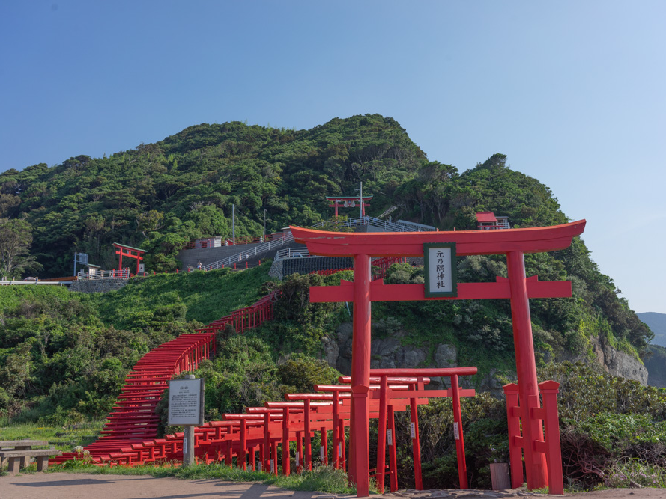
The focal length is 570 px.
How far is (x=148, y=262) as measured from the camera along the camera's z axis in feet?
132

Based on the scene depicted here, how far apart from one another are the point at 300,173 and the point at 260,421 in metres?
51.1

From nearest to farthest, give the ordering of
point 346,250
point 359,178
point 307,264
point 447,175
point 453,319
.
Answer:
point 346,250 → point 453,319 → point 307,264 → point 447,175 → point 359,178

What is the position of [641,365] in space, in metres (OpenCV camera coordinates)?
(17.11, 6.43, 31.17)

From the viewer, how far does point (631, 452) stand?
30.3ft

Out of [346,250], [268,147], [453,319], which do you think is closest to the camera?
[346,250]

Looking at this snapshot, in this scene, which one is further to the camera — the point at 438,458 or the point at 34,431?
the point at 34,431

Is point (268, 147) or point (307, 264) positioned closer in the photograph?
point (307, 264)

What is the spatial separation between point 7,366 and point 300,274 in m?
11.9

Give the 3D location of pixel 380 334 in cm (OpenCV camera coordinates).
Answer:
(195, 352, 2339)

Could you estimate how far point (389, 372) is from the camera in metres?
10.4

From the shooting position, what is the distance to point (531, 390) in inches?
358

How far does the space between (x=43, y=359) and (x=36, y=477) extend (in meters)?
14.9

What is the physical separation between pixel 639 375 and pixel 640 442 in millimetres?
23561

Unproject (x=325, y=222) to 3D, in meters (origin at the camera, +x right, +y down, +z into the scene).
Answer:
(-0.48, -1.75, 36.89)

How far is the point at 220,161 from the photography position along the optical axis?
73836 millimetres

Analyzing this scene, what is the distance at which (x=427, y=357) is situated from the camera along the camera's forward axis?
22545 mm

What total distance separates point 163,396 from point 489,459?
9584 mm

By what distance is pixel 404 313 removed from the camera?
2420 centimetres

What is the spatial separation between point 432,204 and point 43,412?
1216 inches

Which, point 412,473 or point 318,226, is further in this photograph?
point 318,226

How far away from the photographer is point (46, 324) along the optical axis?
25895 millimetres

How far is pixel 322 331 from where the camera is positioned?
23496 millimetres
